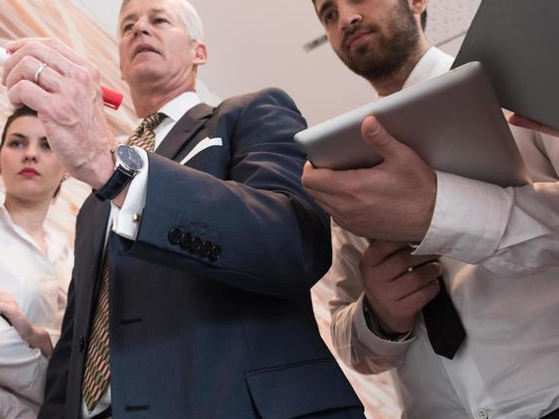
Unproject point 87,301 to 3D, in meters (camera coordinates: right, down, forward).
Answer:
(-0.30, 0.14, 1.05)

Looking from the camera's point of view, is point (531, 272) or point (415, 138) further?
point (531, 272)

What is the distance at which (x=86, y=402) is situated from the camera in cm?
97

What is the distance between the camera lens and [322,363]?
966mm

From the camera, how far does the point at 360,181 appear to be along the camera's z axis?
0.95m

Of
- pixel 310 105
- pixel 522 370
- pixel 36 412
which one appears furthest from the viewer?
pixel 310 105

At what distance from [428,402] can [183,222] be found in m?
0.57

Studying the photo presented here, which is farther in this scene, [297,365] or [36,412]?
[36,412]

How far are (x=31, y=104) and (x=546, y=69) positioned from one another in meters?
0.60

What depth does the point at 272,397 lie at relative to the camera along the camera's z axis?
2.87ft

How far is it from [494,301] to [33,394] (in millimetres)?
835

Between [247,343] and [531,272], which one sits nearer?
[247,343]

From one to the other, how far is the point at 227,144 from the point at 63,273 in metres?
0.75

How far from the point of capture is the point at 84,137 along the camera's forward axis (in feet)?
2.61

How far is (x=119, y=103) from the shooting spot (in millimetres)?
1078

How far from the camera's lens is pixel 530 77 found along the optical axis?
86cm

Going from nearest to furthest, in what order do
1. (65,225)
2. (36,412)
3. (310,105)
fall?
(36,412) → (65,225) → (310,105)

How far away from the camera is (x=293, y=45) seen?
3427 mm

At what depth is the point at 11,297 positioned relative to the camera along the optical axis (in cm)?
123

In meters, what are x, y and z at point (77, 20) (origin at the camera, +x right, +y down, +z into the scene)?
(-0.81, -0.76, 2.57)

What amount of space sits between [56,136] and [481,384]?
733mm

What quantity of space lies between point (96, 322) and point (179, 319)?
6.8 inches

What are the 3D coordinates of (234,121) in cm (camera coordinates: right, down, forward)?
(-8, -15, 116)
